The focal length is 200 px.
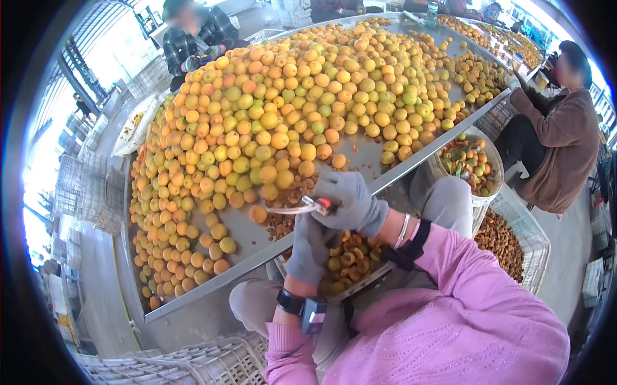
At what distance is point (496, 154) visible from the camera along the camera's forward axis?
21.07 inches

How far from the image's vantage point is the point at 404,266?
333 millimetres

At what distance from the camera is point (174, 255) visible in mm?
420

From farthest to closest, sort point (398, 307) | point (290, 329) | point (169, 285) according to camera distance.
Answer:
point (169, 285) > point (398, 307) > point (290, 329)

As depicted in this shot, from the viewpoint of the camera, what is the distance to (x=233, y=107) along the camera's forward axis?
0.512 m

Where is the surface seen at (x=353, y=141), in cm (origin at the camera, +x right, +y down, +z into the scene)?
(8.4, -15.7, 56.7)

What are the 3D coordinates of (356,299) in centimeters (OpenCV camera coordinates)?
(9.4, 30.8, 51.3)

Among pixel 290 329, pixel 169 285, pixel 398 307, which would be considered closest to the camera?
pixel 290 329

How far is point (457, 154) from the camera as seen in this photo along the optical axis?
0.572 meters

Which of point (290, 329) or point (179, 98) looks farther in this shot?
point (179, 98)

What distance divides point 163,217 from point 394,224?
1.966 feet

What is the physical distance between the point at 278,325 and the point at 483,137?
0.903m

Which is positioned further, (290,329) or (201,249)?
(201,249)

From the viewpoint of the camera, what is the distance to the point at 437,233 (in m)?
0.288

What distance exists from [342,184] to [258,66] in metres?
0.448

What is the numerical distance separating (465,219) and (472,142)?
0.433 metres

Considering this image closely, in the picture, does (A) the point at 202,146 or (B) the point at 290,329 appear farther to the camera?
(A) the point at 202,146

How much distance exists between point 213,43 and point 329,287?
136.8 centimetres

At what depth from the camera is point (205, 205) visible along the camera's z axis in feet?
1.535

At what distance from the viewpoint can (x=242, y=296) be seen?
332 mm

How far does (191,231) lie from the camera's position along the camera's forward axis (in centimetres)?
45.4

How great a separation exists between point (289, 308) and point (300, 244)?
113 mm

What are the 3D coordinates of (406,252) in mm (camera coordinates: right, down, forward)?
(140, 99, 306)
